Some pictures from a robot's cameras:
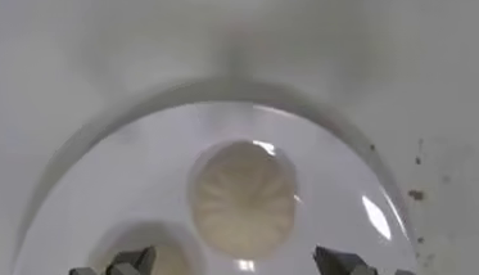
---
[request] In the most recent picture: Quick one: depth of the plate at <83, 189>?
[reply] 0.301 m
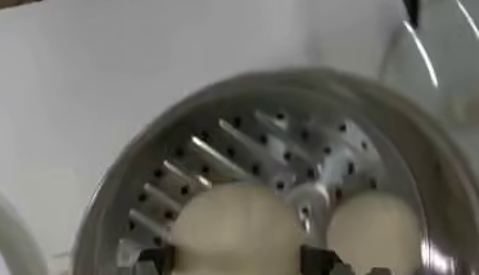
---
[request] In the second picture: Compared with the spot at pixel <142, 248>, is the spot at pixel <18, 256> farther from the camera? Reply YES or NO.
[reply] YES
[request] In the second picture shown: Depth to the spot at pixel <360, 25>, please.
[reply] 0.513 m
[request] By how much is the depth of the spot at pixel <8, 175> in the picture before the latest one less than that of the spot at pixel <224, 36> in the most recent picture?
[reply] 0.172 m
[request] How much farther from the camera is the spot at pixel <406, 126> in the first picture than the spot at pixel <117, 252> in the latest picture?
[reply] 0.053 m
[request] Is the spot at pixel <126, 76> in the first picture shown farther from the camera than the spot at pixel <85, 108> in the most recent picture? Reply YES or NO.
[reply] NO
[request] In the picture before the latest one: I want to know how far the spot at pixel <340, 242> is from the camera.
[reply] 0.344 m
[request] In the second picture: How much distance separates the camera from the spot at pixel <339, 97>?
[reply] 0.325 m
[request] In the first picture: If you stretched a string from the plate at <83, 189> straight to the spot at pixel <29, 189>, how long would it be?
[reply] 0.048 m
